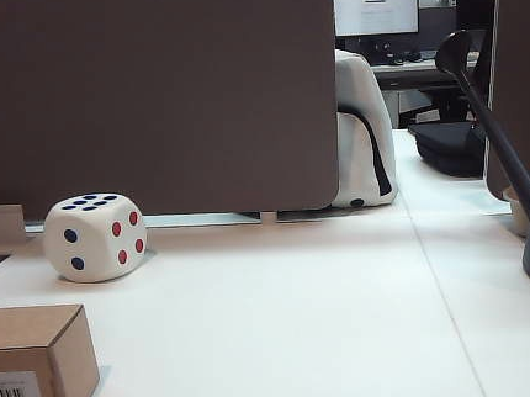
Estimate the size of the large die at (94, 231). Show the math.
Actual size ≈ 10.2 cm
Opposite edges: (94, 194), (94, 281)
Size in pixels = 281 - 194 = 87 px
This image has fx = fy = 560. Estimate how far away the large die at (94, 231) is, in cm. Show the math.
Distance = focal length × actual size / size in pixels = 560 × 10.2 / 87 = 65.7 cm
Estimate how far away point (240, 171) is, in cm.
76.0
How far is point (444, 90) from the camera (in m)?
3.621
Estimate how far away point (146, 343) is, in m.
0.499
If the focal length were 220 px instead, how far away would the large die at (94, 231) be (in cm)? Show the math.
Distance = focal length × actual size / size in pixels = 220 × 10.2 / 87 = 25.8 cm
